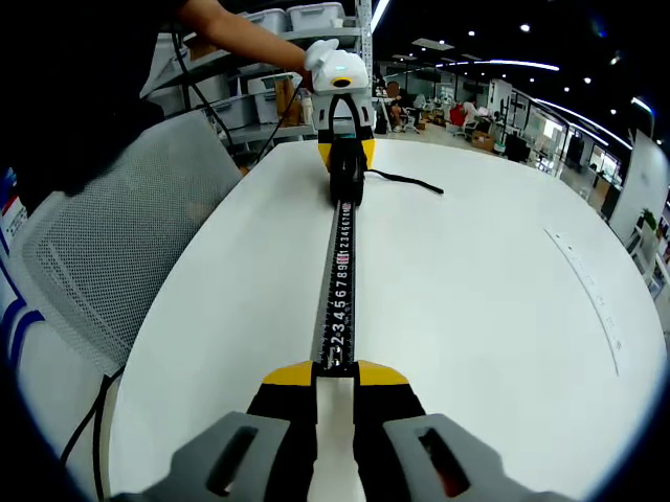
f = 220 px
Q1. how far between the spot at (x=342, y=103) and the spot at (x=348, y=91)
[inches]
A1. Estimated: 39.2 inches.

Q2. From where this photo was taken, how far away is the spot at (x=348, y=91) (inches)?
A2. Looks like 9.9 inches.

Q3. When you look at this photo, can you tell me which of the two, the spot at (x=232, y=242) or the spot at (x=446, y=119), is positioned farther away from the camera that took it?
A3. The spot at (x=446, y=119), it's more distant.

Q4. How much farther from the camera is the spot at (x=342, y=103) than the spot at (x=486, y=416) (inches)?
A4. Just about 36.1 inches.

Q5. Could you figure out which of the spot at (x=336, y=272) and the spot at (x=439, y=259) is farther away?
A5. The spot at (x=439, y=259) is further.

